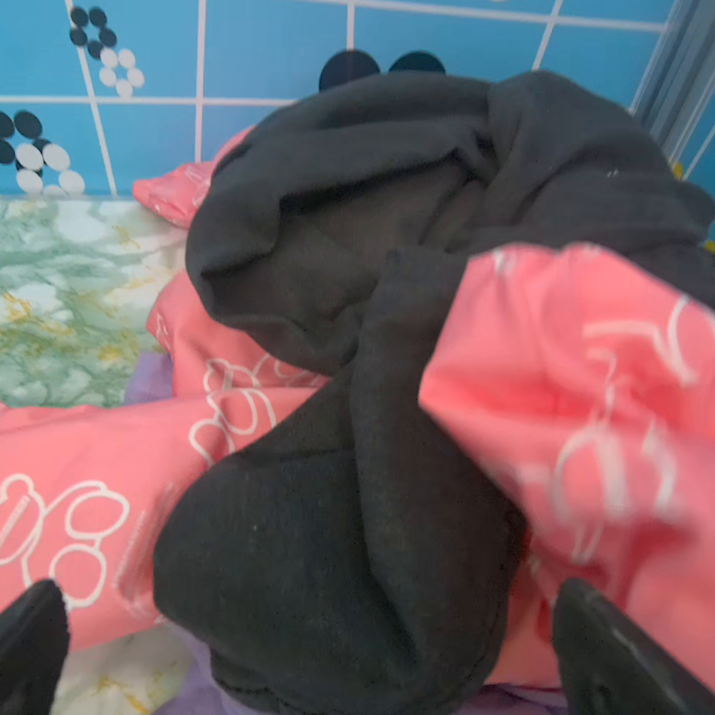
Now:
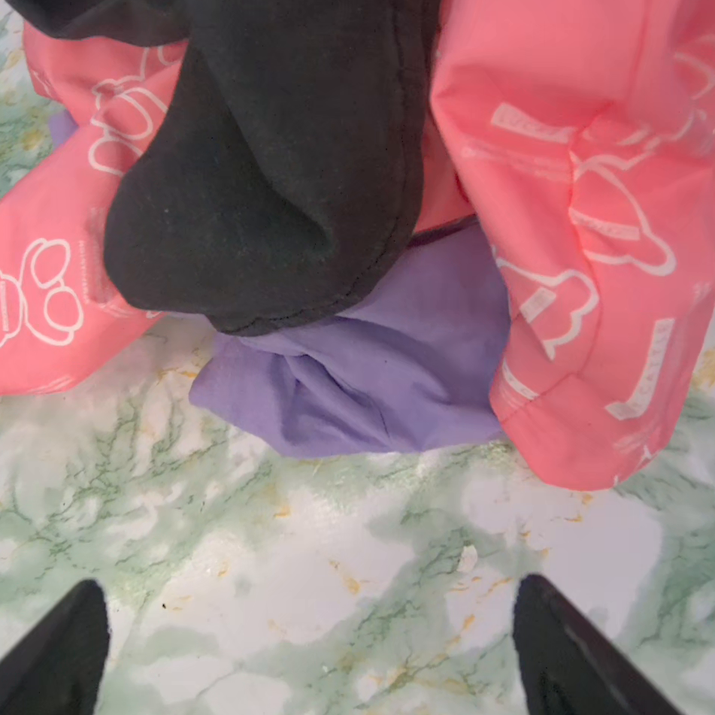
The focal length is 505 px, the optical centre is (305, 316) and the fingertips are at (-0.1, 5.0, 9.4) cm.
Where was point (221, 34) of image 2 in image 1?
[377, 405]
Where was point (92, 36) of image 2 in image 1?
[239, 329]
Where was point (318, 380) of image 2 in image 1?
out of view
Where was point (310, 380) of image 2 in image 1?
out of view
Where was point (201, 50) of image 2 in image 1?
[357, 409]
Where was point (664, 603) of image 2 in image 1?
out of view
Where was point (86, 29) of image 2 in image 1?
[241, 325]
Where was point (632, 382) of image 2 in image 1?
out of view
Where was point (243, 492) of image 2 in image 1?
out of view
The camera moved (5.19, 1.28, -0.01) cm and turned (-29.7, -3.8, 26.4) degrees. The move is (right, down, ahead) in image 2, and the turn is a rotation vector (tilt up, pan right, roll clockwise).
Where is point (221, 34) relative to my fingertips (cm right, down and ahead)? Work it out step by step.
Match in image 1: (377, 405)
Lens distortion: small
Without the rotation = (377, 405) rotated by (29.7, 3.8, -26.4) degrees = (388, 90)
Parallax in x = 388 - 221 = 167 px
Pixels from centre = 388 - 305 = 83 px
Depth = (focal length · move right - pixels from centre · move ahead) / parallax = (505 · 5.19 - 83 · (-0.01)) / 167 = (2620.95 - (-0.83)) / 167 = 2621.78 / 167 = 15.7 cm
Right of the camera ≈ -2.6 cm
Down from the camera ≈ -8.2 cm
Offset = (right, down, depth) - fingertips = (-2.6, -8.2, 15.7) - (-0.1, 5.0, 9.4) = (-2.5, -13.2, 6.3) cm
Between the fingers? no
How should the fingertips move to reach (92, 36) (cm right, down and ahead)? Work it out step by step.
Match in image 1: (239, 329)
Lens distortion: small
Without the rotation = (239, 329) rotated by (29.7, 3.8, -26.4) degrees = (216, 82)
Parallax in x = 216 - 92 = 124 px
Pixels from centre = 216 - 305 = -89 px
Depth = (focal length · move right - pixels from centre · move ahead) / parallax = (505 · 5.19 - (-89) · (-0.01)) / 124 = (2620.95 - 0.89) / 124 = 2620.06 / 124 = 21.1 cm
Right of the camera ≈ -9.0 cm
Down from the camera ≈ -11.0 cm
Offset = (right, down, depth) - fingertips = (-9.0, -11.0, 21.1) - (-0.1, 5.0, 9.4) = (-8.9, -16.0, 11.7) cm
Between the fingers? no
